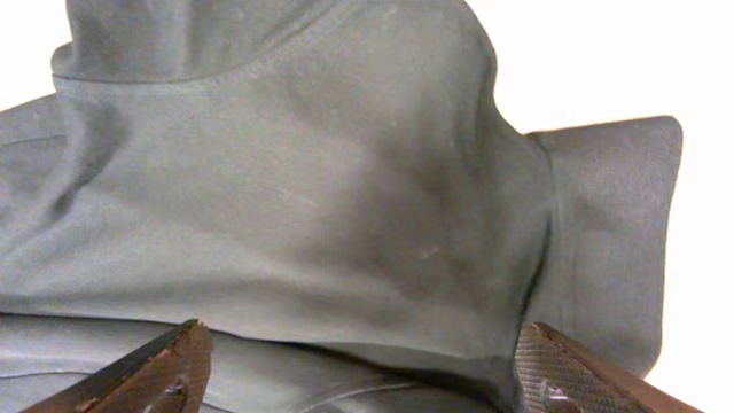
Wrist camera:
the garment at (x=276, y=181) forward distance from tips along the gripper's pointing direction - 138 millimetres.
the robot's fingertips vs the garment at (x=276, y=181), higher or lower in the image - Lower.
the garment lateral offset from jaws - Left: 53 millimetres.
